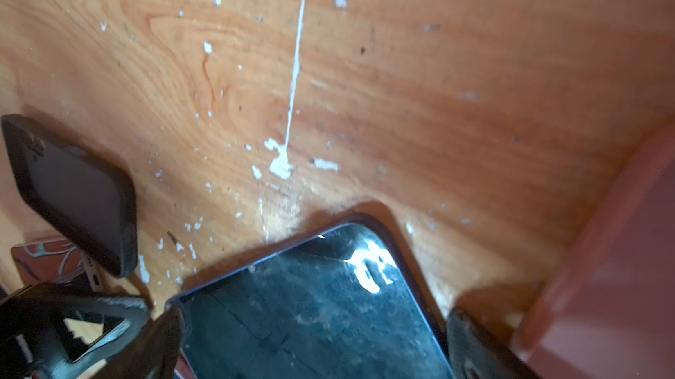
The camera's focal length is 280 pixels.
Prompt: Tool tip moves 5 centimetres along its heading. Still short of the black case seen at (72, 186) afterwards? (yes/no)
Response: Yes

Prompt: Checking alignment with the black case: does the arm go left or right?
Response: Left

